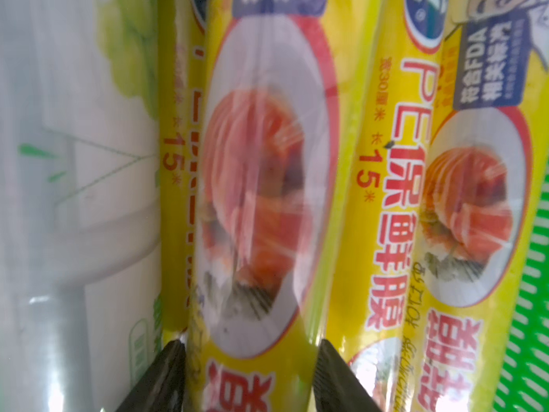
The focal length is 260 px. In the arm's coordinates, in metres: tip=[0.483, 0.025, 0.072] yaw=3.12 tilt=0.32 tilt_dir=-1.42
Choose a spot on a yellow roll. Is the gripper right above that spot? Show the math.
Yellow roll: at (257, 186)
Where the gripper would land: (245, 356)
Offset right in the image ≈ 0.005 m
Offset up in the image ≈ 0.060 m
Image right, in the arm's axes = (cos(yaw), sin(yaw)) = (cos(3.12), sin(3.12)) = (-1.000, 0.022)
Image up, in the arm's axes = (-sin(yaw), cos(yaw)) = (-0.022, -1.000)
Move = offset right · image right + offset up · image up = 0.005 · (-1.000, 0.022) + 0.060 · (-0.022, -1.000) = (-0.006, -0.060) m
New position = tip + move = (0.483, 0.025) + (-0.006, -0.060) = (0.477, -0.035) m
Length of the move = √((-0.006)² + (-0.060)²) = 0.060 m
Lined up (within 0.02 m)? 0.060 ≥ 0.02, so no
